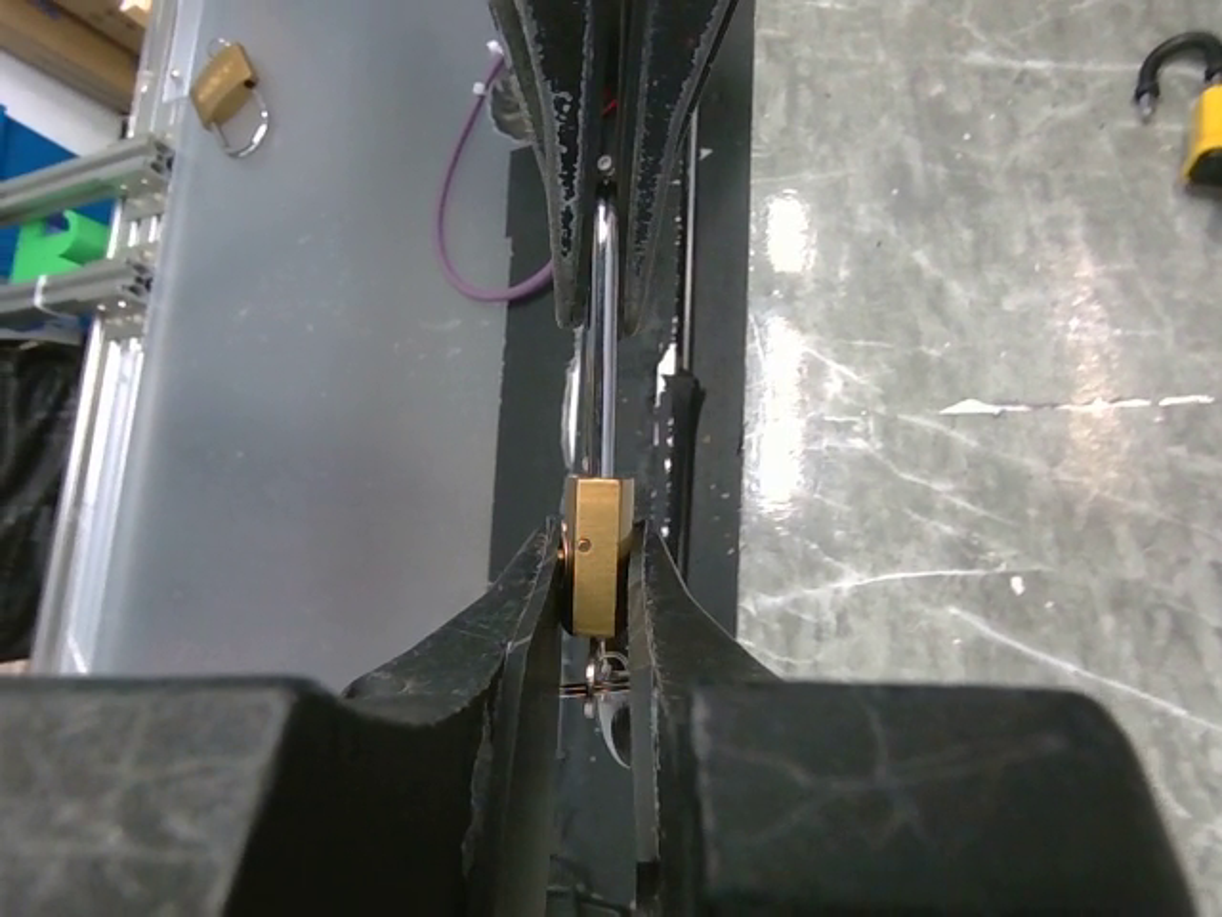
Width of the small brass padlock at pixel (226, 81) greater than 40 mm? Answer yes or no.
yes
